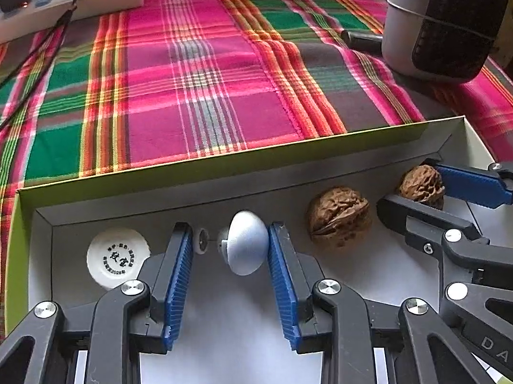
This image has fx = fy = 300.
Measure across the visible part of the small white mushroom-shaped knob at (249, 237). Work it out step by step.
Real size ≈ 2.4 cm
Edge pixels: (234, 273), (259, 217)
Size in pixels = √((259 - 234)² + (273 - 217)²) = 61 px
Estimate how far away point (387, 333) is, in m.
0.06
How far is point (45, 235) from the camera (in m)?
0.12
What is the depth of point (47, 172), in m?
0.14
